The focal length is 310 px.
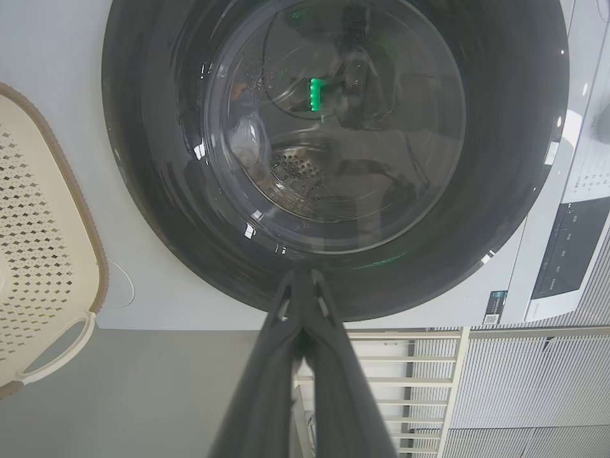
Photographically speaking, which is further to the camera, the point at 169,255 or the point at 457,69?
the point at 169,255

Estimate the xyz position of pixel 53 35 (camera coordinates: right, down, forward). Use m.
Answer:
(-0.300, -0.230, 0.364)

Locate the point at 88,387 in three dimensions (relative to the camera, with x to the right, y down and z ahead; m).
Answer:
(-0.405, 0.295, 0.553)

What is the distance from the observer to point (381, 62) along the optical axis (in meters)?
0.359

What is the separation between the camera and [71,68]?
377 millimetres

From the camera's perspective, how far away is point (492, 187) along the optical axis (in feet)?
1.138

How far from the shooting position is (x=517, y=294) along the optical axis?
43.7 centimetres

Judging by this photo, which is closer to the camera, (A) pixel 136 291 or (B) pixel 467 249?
(B) pixel 467 249

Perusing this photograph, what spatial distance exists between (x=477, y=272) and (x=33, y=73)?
64.2 centimetres

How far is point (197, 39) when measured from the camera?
1.124 feet

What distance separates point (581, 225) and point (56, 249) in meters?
0.724

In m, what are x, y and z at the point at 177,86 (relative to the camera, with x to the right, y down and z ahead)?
(-0.144, -0.162, 0.356)

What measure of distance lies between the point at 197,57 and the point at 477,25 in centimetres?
29.8

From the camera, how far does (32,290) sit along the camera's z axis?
1.328ft

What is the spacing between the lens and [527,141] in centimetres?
31.4

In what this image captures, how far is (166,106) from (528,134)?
0.396 metres

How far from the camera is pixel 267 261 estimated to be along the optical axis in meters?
0.423

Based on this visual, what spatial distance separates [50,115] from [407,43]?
454 millimetres

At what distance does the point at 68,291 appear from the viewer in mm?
412

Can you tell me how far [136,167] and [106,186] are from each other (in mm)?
96
